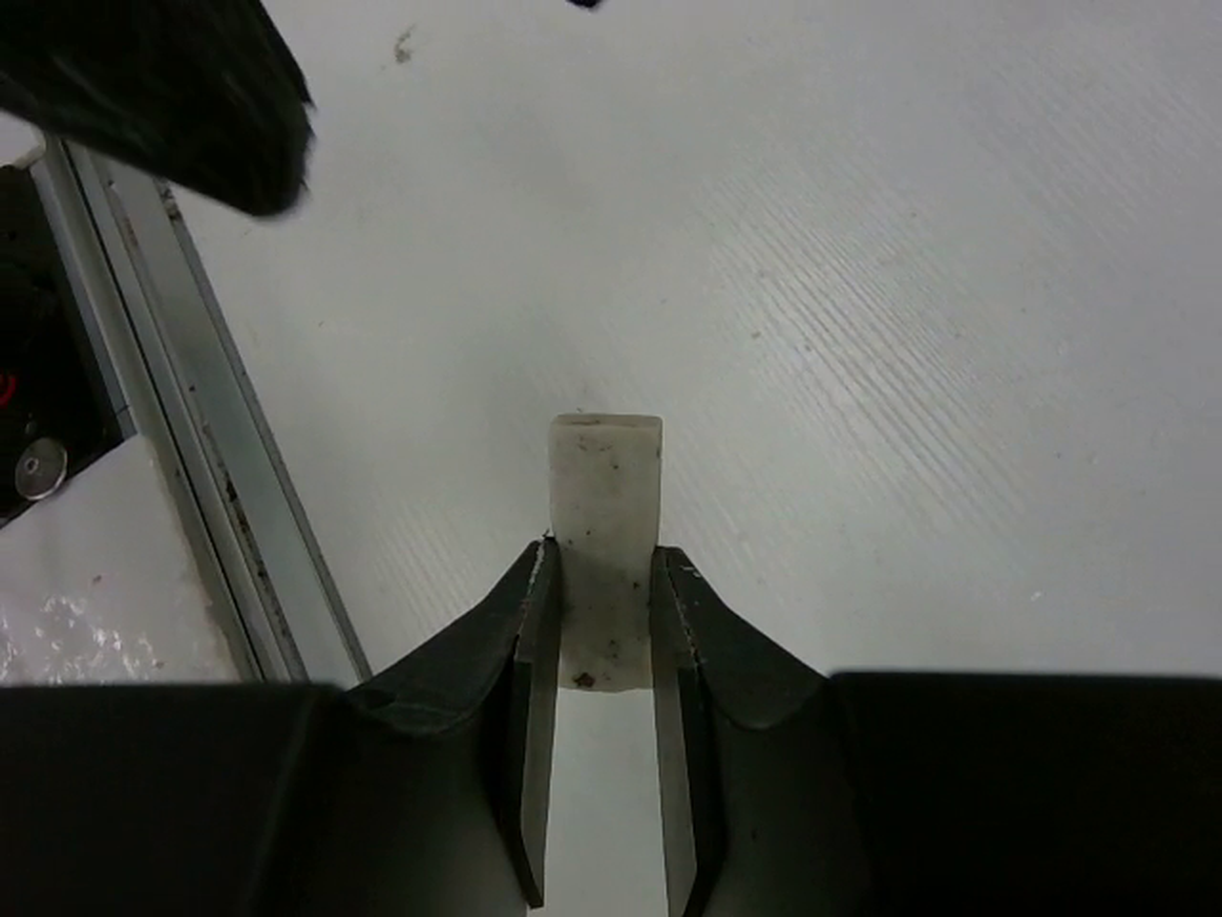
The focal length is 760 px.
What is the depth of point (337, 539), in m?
0.306
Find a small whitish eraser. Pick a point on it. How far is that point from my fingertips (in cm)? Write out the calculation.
Where the fingertips would meet: pixel (604, 560), depth ~ 14.9 cm
Small whitish eraser: pixel (604, 453), depth ~ 13.8 cm
Ahead = object depth - fingertip depth = 13.8 - 14.9 = -1.1 cm
Right of the fingertips ~ 0.0 cm
Down from the fingertips ~ -2.1 cm
Total distance = sqrt(ahead**2 + right**2 + down**2) = sqrt((-1.1)**2 + 0.0**2 + (-2.1)**2) = 2.4 cm
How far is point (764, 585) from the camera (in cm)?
26.0
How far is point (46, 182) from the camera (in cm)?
40.8
